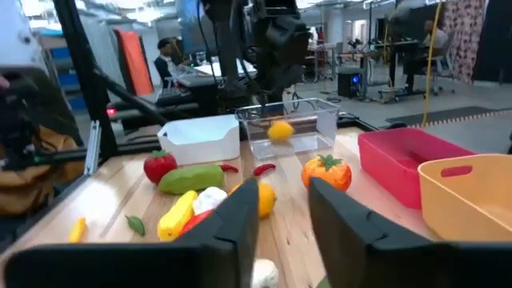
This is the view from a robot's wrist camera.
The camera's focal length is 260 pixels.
1. Along the line the hand is pointing, how far ahead of the fingertips does the red pepper at pixel column 262, row 168 lie? I need it in centimeters. Reply in plain English.
40.0 cm or so.
